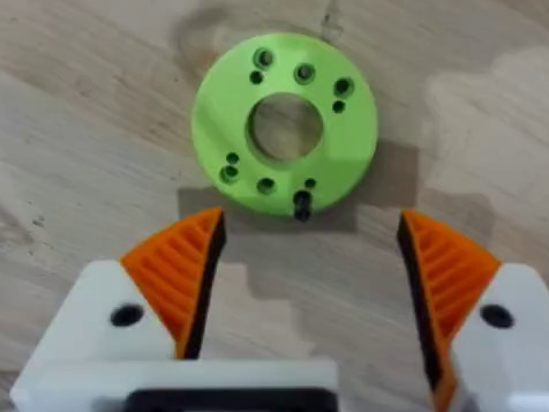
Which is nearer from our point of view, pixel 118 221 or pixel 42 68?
pixel 42 68

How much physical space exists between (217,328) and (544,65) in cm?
23.6

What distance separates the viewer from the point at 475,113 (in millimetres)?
213

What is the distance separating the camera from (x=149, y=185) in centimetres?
23.5

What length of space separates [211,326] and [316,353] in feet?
0.23

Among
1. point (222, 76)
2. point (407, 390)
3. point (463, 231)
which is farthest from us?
point (407, 390)

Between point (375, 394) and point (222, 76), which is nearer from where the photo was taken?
point (222, 76)

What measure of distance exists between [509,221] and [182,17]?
206 millimetres

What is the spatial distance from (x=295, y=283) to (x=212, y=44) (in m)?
0.14

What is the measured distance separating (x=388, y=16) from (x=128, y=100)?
135mm

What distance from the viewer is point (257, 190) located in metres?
0.21

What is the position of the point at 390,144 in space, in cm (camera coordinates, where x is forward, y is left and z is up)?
(22.1, -6.2, 3.3)

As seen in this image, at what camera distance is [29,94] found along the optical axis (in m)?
0.22

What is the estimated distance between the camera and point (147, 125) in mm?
223

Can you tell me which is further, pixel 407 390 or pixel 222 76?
pixel 407 390

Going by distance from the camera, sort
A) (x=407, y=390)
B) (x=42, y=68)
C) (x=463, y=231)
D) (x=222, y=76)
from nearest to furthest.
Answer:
1. (x=222, y=76)
2. (x=42, y=68)
3. (x=463, y=231)
4. (x=407, y=390)

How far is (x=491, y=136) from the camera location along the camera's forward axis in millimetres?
217

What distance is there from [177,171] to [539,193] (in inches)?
7.91

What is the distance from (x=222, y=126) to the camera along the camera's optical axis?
0.662ft

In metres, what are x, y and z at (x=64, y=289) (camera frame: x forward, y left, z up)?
(0.261, 0.125, -0.050)

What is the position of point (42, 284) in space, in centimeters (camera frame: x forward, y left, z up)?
(26.0, 13.8, -4.7)

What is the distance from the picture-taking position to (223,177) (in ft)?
0.70

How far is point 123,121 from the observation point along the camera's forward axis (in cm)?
22.3
